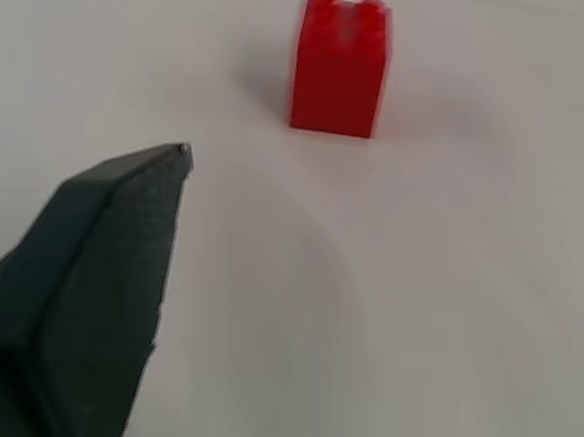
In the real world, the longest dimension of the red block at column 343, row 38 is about 46 mm.
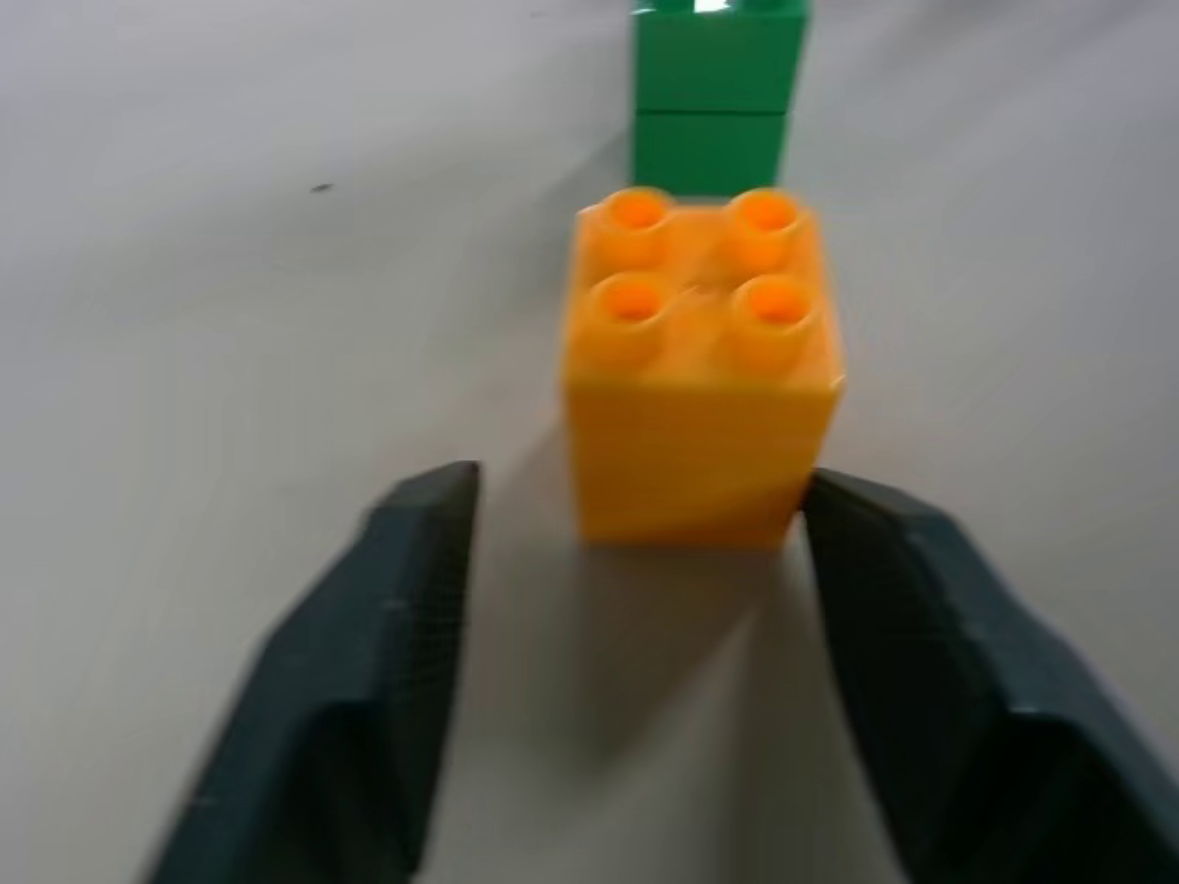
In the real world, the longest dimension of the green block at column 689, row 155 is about 29 mm.
